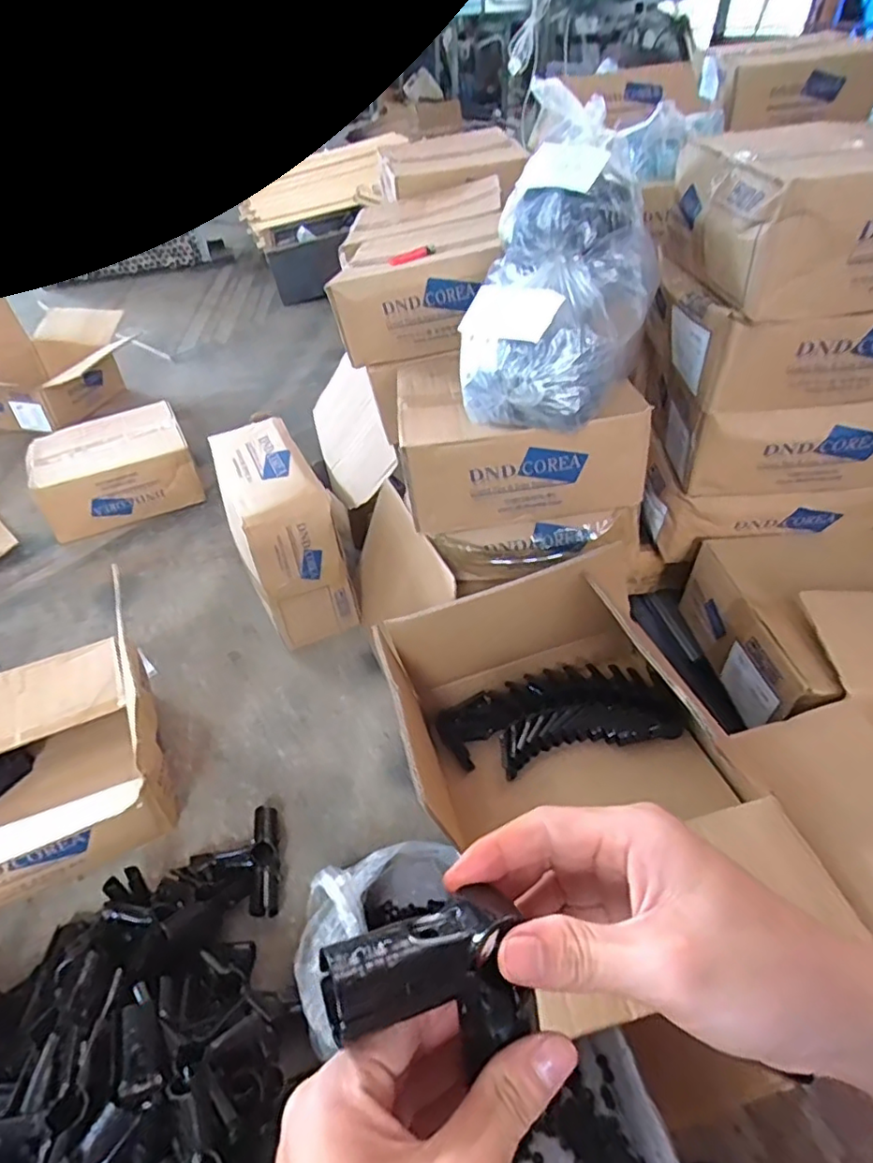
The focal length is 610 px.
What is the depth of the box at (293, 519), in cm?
107.5
